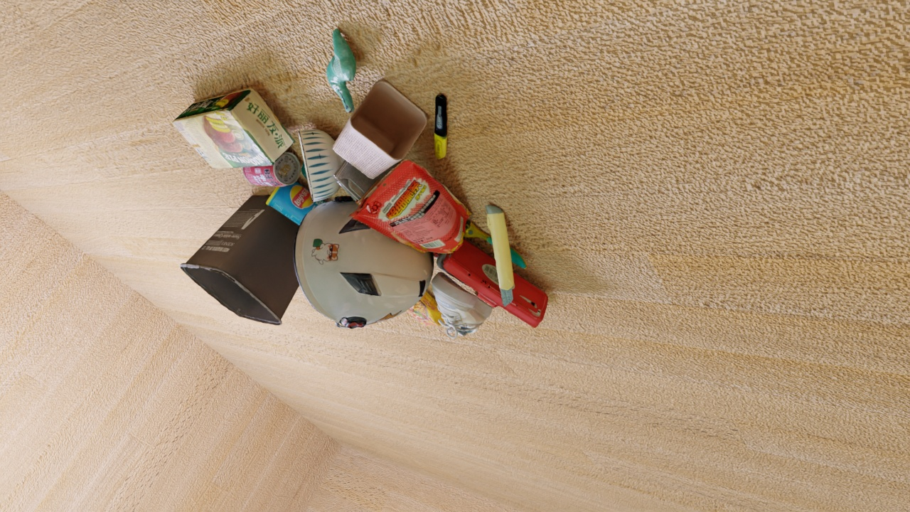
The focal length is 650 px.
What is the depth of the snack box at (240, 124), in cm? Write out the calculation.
Edge pixels: (213, 97), (268, 166)
Physical size across the view ≈ 15.3 cm
Size in pixels = √((268 - 213)² + (166 - 97)²) = 88 px
Distance from the camera = focal length · physical size / size in pixels = 650 · 15.3 / 88 = 113.0 cm
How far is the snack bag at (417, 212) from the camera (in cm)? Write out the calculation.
Edge pixels: (366, 194), (461, 245)
Physical size across the view ≈ 16.5 cm
Size in pixels = √((461 - 366)² + (245 - 194)²) = 108 px
Distance from the camera = focal length · physical size / size in pixels = 650 · 16.5 / 108 = 99.3 cm
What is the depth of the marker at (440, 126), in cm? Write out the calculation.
Edge pixels: (440, 93), (440, 159)
Physical size across the view ≈ 9.2 cm
Size in pixels = 159 - 93 = 66 px
Distance from the camera = focal length · physical size / size in pixels = 650 · 9.2 / 66 = 90.6 cm
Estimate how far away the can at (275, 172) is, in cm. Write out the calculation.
Edge pixels: (249, 182), (300, 162)
Physical size across the view ≈ 10.1 cm
Size in pixels = √((300 - 249)² + (182 - 162)²) = 55 px
Distance from the camera = focal length · physical size / size in pixels = 650 · 10.1 / 55 = 119.4 cm
